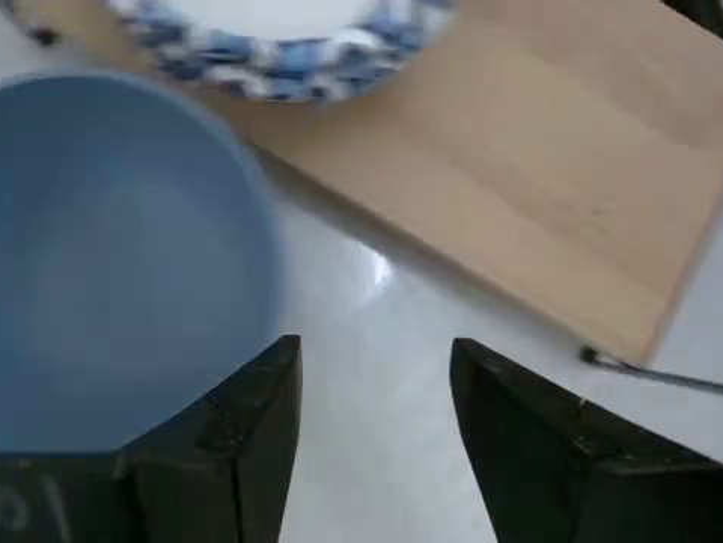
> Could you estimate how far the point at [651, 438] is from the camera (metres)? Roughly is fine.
Somewhere near 0.07 m.
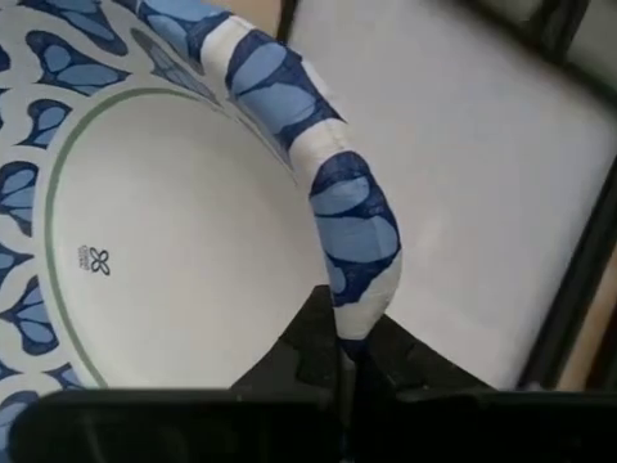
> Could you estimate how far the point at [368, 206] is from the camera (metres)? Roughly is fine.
Somewhere near 0.07 m.
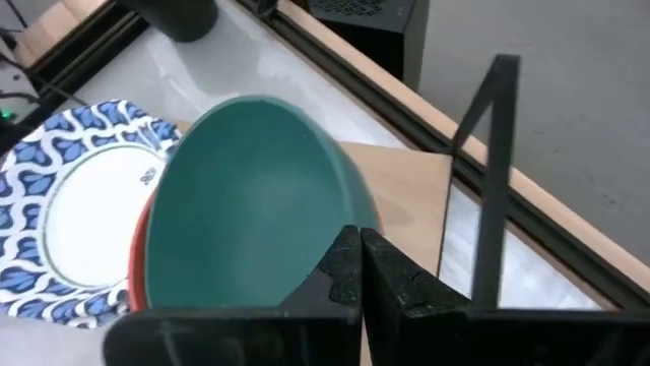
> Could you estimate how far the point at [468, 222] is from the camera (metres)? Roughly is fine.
Somewhere near 0.31 m.
